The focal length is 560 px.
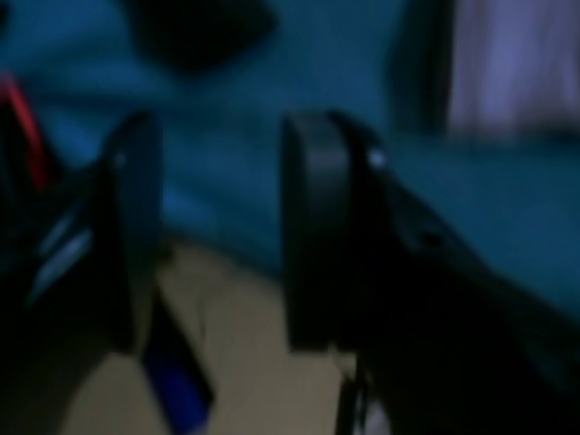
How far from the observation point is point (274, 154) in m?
0.22

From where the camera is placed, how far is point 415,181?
223 mm

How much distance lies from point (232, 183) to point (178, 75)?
5.0cm

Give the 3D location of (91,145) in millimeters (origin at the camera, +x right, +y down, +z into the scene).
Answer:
(-82, -30, 224)

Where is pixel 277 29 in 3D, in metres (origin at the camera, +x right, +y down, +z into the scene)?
(-0.006, -0.077, 0.226)

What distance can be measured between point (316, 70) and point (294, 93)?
0.042 ft

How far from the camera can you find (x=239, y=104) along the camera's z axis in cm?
22.5

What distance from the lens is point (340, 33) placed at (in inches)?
8.92

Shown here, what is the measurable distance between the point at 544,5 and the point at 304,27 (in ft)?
0.31

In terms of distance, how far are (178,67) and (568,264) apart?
17.0 centimetres

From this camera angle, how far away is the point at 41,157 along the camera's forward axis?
220 millimetres

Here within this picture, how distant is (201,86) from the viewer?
0.739ft

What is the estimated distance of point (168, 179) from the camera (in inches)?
8.77

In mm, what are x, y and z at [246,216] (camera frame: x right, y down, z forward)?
(-18, 0, 222)

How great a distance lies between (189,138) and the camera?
224 millimetres

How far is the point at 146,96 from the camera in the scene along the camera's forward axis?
0.739ft

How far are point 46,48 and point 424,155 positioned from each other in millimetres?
162
